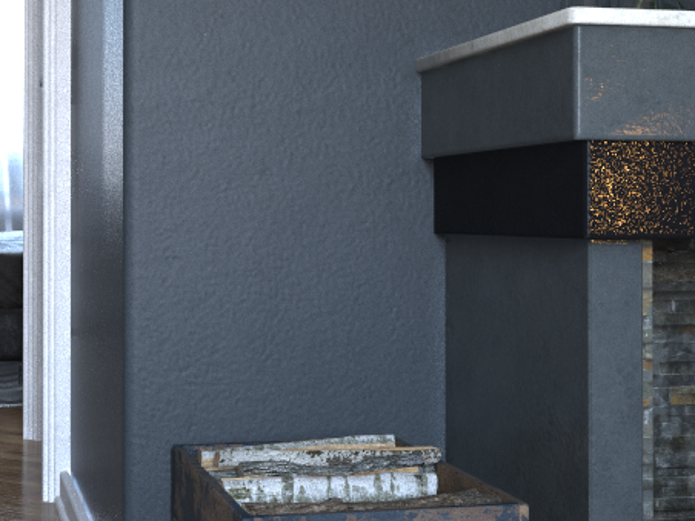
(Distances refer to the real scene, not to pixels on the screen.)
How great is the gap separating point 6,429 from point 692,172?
308cm

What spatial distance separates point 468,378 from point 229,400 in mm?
398

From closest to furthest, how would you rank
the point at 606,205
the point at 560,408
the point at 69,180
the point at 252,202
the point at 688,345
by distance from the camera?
the point at 606,205
the point at 560,408
the point at 252,202
the point at 688,345
the point at 69,180

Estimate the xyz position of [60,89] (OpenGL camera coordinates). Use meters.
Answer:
(-0.70, 0.42, -3.27)

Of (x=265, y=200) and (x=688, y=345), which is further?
(x=688, y=345)

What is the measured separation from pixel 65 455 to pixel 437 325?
1.29m

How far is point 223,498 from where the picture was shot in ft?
5.95

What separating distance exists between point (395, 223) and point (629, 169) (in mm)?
604

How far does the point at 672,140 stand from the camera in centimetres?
183

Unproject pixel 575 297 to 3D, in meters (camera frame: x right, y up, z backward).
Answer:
(0.31, -0.05, -1.90)

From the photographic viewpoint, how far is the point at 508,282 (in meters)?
2.12

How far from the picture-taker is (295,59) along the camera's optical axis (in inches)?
90.6

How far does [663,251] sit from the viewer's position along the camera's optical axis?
8.05 ft

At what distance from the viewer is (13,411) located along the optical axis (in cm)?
483

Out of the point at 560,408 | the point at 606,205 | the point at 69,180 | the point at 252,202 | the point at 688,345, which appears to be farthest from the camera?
the point at 69,180

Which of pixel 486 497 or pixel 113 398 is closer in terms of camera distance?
pixel 486 497

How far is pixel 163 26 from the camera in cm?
224

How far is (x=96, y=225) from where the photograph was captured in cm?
268

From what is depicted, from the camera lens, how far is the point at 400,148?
7.73 ft

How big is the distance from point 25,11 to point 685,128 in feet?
9.29

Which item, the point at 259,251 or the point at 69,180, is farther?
the point at 69,180

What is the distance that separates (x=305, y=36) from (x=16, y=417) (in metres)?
2.77

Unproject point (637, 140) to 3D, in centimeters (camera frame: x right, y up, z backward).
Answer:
(38, 16, -182)
